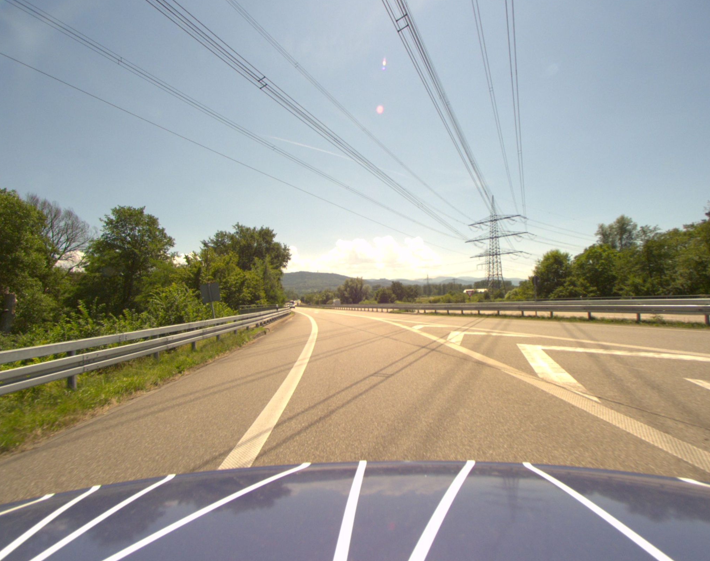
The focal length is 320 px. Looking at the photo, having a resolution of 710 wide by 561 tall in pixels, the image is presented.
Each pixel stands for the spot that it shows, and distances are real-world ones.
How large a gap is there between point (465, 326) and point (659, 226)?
44.6 meters

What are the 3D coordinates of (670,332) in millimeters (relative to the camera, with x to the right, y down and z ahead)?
(9930, 1650, 9677)

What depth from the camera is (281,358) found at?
9.69 m

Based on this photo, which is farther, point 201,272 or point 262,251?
point 262,251

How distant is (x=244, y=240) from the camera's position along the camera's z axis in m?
52.2

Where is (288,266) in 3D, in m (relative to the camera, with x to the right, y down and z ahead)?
(-11.79, -2.26, 57.63)

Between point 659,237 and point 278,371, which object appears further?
point 659,237

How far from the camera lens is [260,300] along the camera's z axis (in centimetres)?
3676

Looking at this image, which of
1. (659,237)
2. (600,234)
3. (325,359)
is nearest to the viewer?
(325,359)

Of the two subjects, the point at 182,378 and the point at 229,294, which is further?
the point at 229,294

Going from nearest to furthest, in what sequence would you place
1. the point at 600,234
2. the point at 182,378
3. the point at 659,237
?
the point at 182,378, the point at 659,237, the point at 600,234

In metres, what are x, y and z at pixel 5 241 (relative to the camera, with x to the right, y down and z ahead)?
(-35.30, -3.76, 33.48)

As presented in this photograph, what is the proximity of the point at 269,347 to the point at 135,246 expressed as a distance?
4115 centimetres

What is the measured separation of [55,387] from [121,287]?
47932 millimetres

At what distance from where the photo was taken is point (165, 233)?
1708 inches

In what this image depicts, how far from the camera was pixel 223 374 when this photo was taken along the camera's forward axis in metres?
7.77

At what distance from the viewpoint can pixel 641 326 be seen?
11.3 metres

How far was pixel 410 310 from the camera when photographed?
109 ft

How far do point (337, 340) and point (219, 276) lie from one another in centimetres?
2230

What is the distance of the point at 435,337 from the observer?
470 inches

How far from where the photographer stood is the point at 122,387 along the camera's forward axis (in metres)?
6.04

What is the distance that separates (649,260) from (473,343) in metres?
48.2

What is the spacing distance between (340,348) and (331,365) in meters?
2.74
